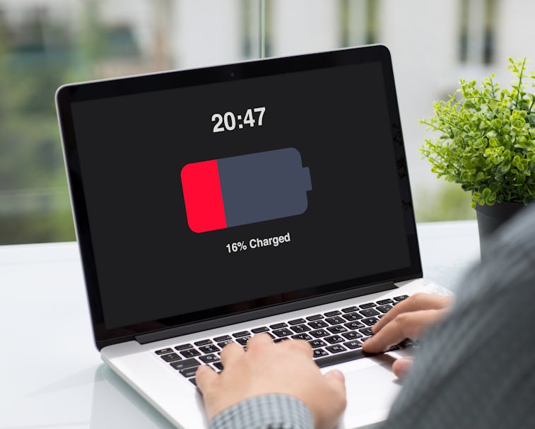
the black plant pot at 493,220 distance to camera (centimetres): 121.7
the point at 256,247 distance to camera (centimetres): 115.8
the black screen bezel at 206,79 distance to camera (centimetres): 114.4
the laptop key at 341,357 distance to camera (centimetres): 105.6
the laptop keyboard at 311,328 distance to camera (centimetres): 110.9
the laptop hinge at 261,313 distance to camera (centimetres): 114.7
